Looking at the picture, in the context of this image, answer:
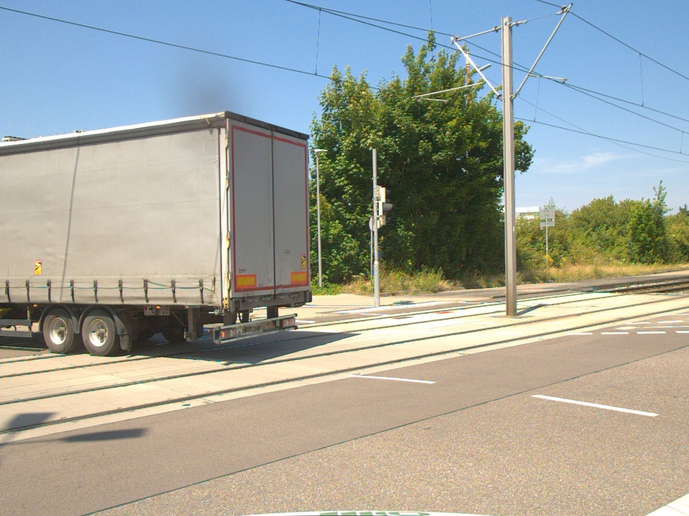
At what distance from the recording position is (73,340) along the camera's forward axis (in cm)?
1248

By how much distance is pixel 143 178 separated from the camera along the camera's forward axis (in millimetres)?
11334

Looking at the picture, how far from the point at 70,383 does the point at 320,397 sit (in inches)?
146

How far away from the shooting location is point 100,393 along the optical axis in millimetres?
8849

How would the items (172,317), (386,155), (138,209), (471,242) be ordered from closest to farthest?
1. (138,209)
2. (172,317)
3. (386,155)
4. (471,242)

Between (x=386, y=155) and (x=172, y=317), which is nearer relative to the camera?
(x=172, y=317)

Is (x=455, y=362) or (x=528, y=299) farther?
(x=528, y=299)

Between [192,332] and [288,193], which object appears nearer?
[288,193]

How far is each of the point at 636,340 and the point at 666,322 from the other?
329 centimetres

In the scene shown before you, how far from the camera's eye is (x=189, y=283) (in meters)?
10.9

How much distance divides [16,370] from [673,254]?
49.9m

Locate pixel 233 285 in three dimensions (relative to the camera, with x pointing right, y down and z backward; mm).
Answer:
(-1683, 397, -10514)

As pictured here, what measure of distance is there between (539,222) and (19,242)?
33.2m

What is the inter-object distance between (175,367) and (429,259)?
2218cm

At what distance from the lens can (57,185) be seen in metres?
12.2

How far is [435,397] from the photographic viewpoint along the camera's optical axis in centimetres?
786

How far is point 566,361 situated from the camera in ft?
33.1

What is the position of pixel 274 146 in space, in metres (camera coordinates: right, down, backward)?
(-1.13, -1.71, -11.19)

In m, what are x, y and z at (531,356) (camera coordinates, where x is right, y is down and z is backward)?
(2.89, 1.44, -10.77)

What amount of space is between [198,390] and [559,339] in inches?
274

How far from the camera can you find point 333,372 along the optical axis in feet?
32.8

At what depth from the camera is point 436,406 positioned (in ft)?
23.8

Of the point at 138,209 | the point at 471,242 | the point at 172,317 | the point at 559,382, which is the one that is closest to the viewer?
the point at 559,382
